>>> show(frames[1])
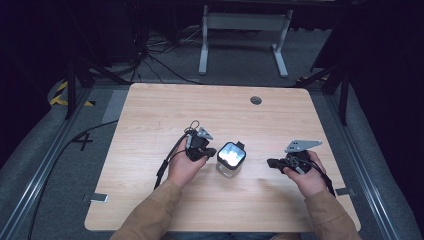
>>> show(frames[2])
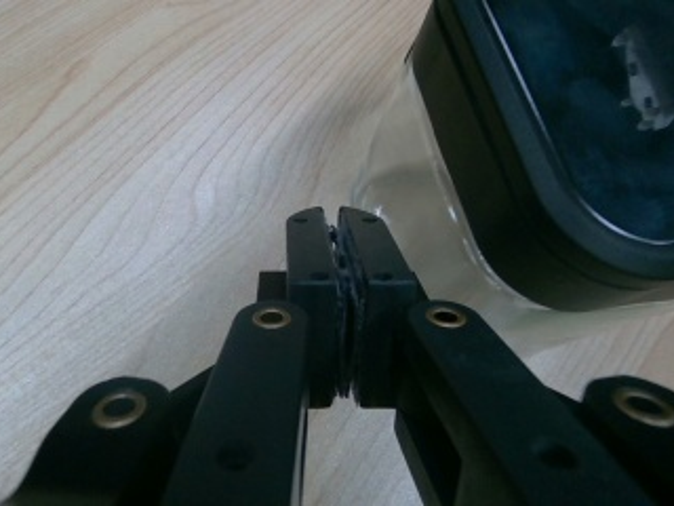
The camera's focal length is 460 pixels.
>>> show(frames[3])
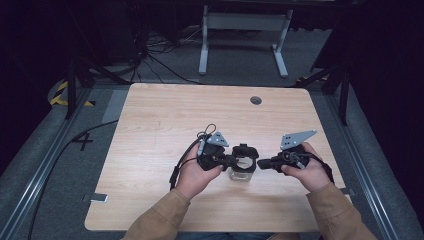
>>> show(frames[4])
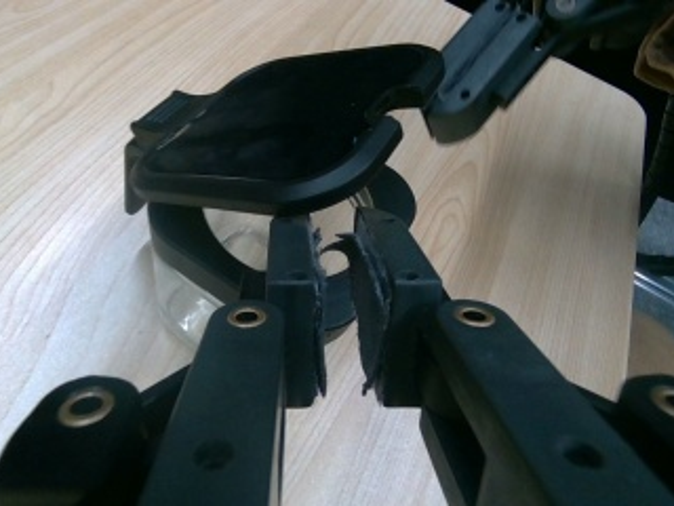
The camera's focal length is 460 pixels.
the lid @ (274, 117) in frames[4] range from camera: 0.131 meters
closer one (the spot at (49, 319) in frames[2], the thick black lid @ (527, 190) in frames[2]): The thick black lid @ (527, 190) in frames[2]
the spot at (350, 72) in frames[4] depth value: 0.138 meters
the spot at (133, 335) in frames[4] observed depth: 0.189 meters
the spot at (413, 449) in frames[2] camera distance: 0.076 meters
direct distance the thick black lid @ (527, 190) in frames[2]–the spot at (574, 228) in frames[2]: 0.012 meters
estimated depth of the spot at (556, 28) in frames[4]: 0.139 meters
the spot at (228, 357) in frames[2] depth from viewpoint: 0.066 meters
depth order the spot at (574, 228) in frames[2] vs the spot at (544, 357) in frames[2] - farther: The spot at (544, 357) in frames[2]
